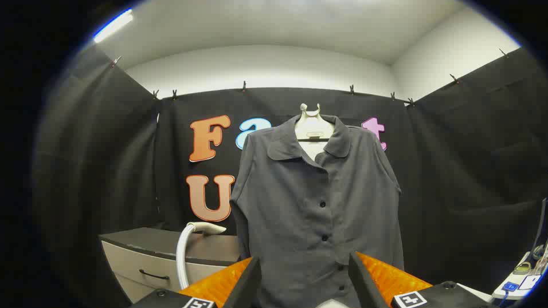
**Question:** Checking: how far is the dark grey button-up shirt at [315, 220] from my camera right now? Give it in centimetres.
**Answer:** 41.9 cm

**Question:** Give me the direct distance from pixel [224, 307] to the dark grey button-up shirt at [315, 220]. Give it in centimetres.
**Answer:** 39.2 cm

**Question:** If I drew a straight line from the low grey cabinet at [155, 260] to pixel [146, 193], how long would it be? Give it in centimetres.
**Answer:** 76.6 cm

**Question:** Please identify which of pixel [403, 220] and the low grey cabinet at [155, 260] is nearest the camera.
**Answer:** the low grey cabinet at [155, 260]

**Question:** Which is at less depth: pixel [355, 237] or pixel [146, 193]?
**Answer:** pixel [355, 237]

**Question:** What's the z-distance of pixel [308, 187] from the camera? Give it in centimetres.
**Answer:** 45.6 cm

**Question:** Figure out the depth difference between pixel [246, 48] and the closer pixel [184, 196]
Give it in centimetres.
**Answer:** 106.5 cm

**Question:** Give me the depth of pixel [224, 307]. Give it in centimetres.
**Answer:** 6.1 cm

